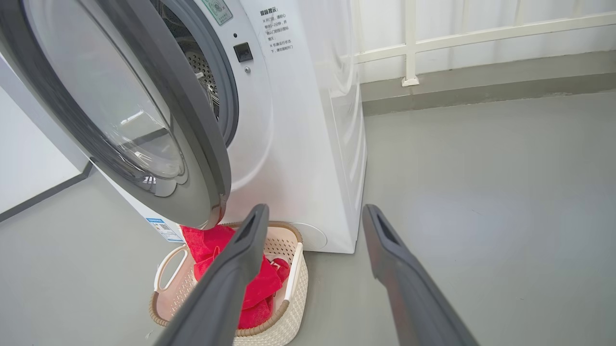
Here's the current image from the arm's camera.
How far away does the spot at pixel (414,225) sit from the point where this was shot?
Roughly 577 mm from the viewpoint.
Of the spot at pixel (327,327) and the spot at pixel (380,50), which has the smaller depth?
I'd say the spot at pixel (327,327).
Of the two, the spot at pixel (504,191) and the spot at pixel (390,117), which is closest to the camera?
It looks like the spot at pixel (504,191) is nearer.
